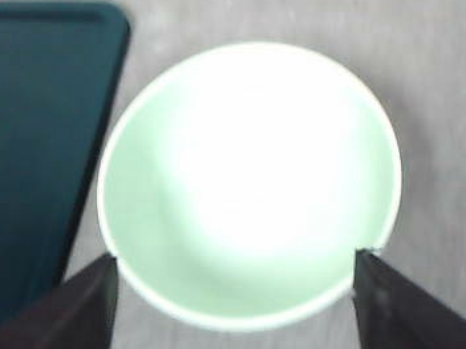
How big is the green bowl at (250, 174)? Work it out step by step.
Actual size ≈ 13.6 cm
Opposite edges: (97, 186), (400, 186)
Size in the image = 400 - 97 = 303 px
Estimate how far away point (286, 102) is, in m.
0.318
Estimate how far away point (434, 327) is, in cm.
9.1
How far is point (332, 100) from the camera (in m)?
0.298
